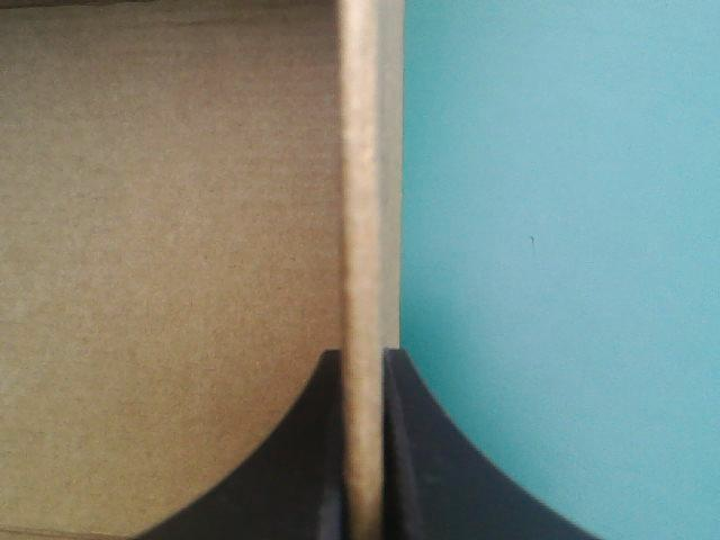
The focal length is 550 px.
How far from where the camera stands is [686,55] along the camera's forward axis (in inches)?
14.73

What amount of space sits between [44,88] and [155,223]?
49mm

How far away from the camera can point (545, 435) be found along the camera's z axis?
0.325 m

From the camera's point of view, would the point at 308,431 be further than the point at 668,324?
No

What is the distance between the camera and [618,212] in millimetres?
354

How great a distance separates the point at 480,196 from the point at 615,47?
0.140m

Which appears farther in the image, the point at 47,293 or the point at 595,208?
the point at 595,208

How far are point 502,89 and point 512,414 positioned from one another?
0.220 metres

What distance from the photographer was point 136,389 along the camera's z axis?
0.167m

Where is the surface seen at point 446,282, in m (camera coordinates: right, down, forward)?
(0.057, 0.026, 0.363)

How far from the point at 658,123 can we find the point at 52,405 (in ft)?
1.217

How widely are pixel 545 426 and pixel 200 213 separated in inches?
10.08

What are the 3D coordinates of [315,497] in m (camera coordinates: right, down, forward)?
(-0.005, 0.031, 0.067)

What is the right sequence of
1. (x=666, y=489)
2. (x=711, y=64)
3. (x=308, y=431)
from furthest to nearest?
(x=711, y=64)
(x=666, y=489)
(x=308, y=431)

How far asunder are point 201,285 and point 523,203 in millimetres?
262

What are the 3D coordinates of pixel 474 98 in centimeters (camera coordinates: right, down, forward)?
(8.2, -10.4, 39.7)

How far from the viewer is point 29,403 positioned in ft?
0.560

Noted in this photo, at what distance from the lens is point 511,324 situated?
347mm

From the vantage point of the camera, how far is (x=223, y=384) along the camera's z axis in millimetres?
164

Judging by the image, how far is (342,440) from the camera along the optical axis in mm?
84

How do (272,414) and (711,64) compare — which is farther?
(711,64)

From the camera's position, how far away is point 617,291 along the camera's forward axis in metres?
0.341

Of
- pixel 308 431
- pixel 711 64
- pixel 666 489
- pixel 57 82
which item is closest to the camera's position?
pixel 308 431
